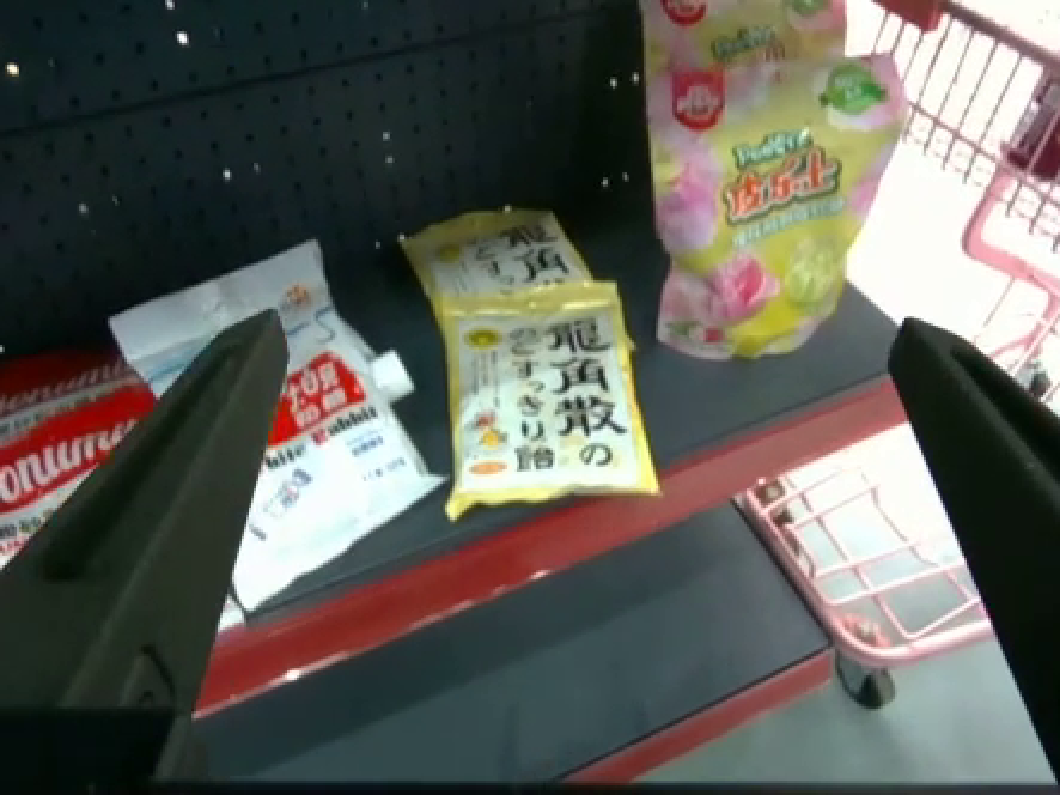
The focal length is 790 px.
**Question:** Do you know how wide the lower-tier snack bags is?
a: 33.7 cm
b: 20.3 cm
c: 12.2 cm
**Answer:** c: 12.2 cm

